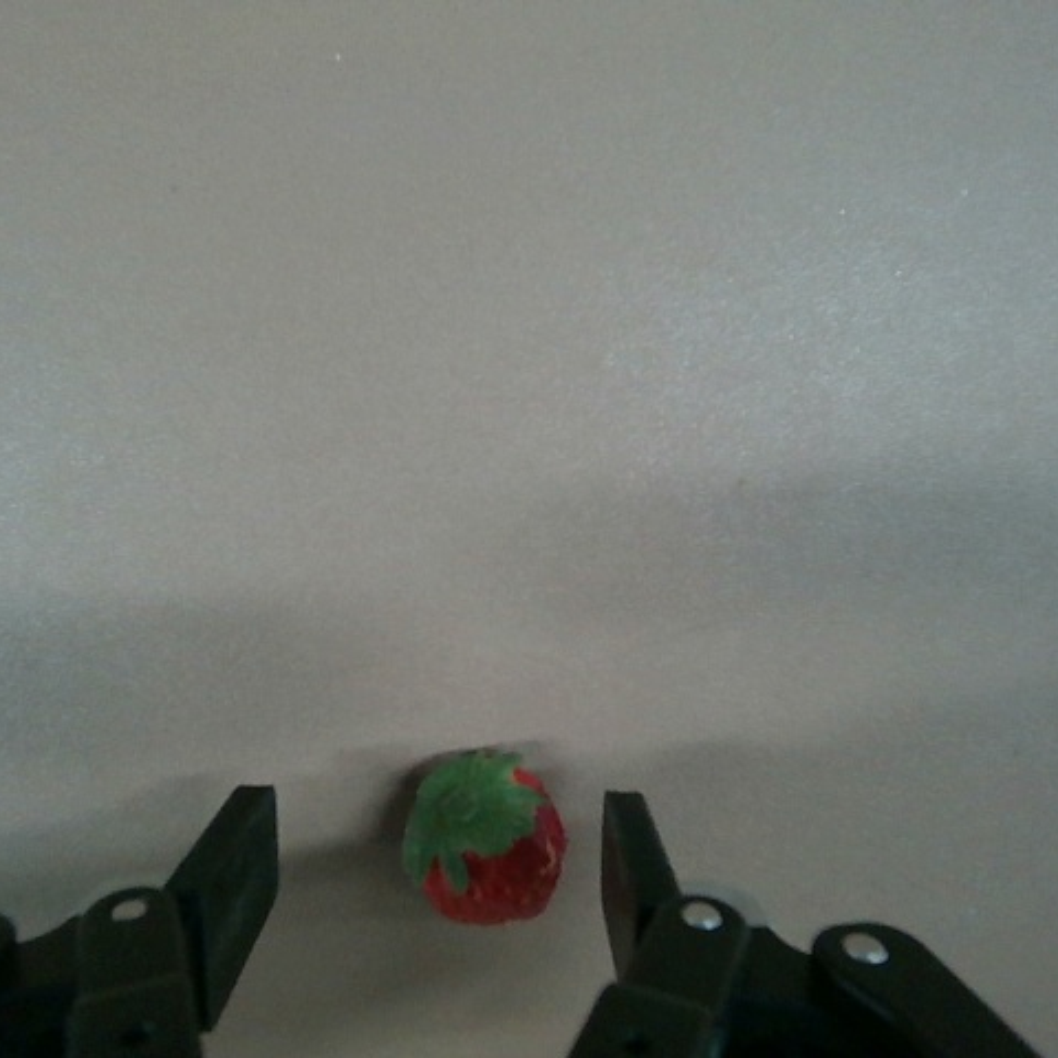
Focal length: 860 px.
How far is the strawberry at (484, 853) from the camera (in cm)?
15.2
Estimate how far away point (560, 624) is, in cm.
18.0
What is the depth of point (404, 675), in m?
0.178
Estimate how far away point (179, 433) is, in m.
0.173
